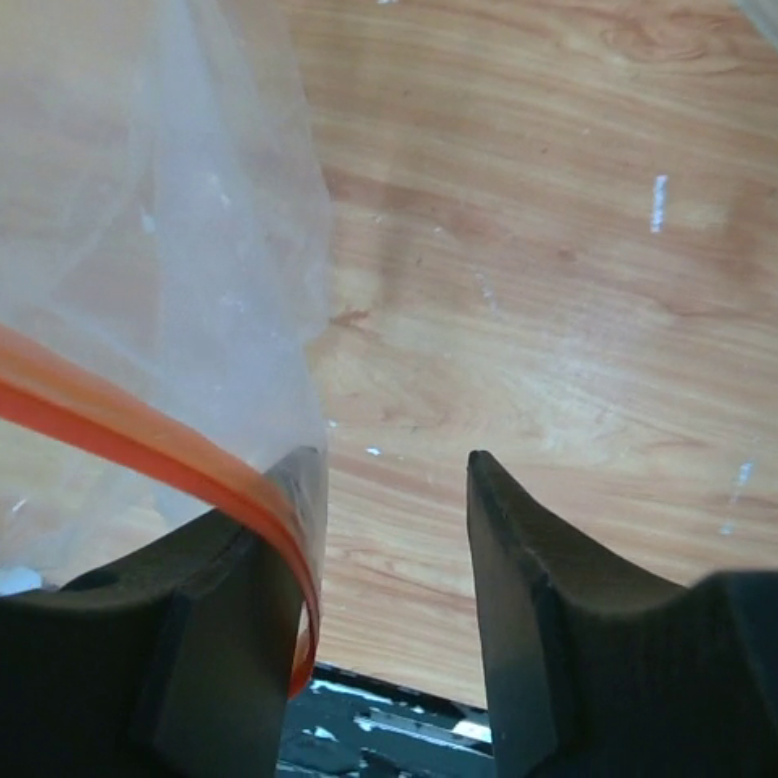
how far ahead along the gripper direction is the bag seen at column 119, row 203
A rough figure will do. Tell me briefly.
Approx. 8 inches.

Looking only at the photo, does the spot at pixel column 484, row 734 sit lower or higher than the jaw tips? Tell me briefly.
In the photo, the spot at pixel column 484, row 734 appears lower than the jaw tips.

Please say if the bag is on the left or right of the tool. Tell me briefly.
Looks like left.

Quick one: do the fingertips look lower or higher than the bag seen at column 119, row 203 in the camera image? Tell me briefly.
The fingertips are lower in the camera image.

